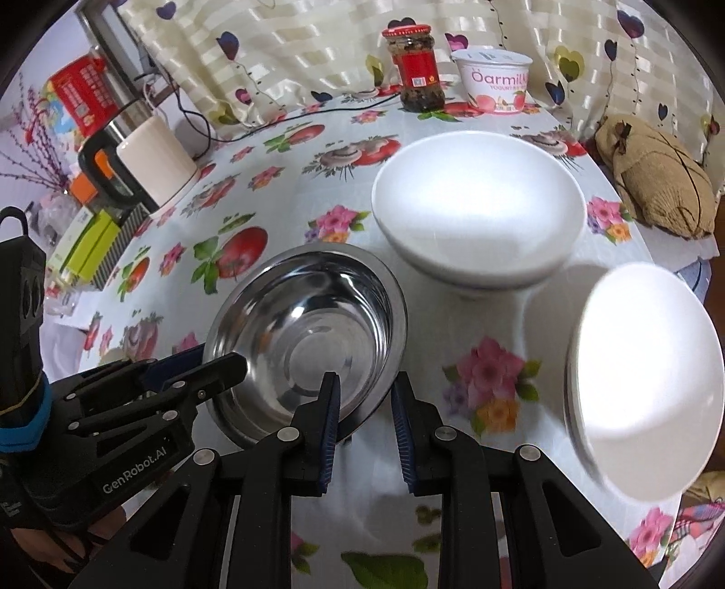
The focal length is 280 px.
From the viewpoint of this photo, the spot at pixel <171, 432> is 8.2 cm away.
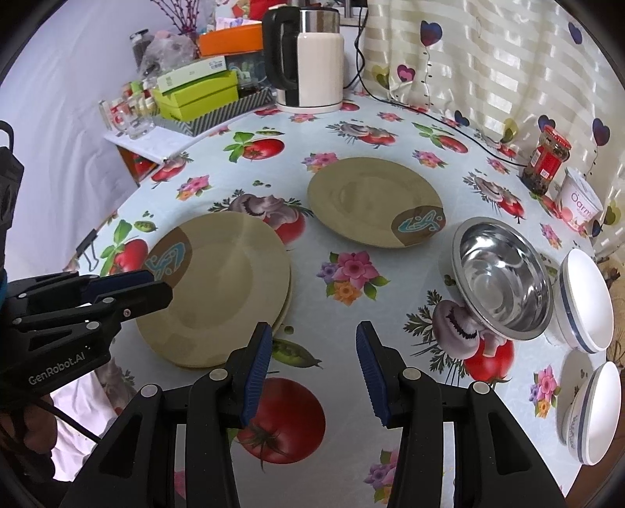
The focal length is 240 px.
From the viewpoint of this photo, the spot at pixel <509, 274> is 18.6 cm away.
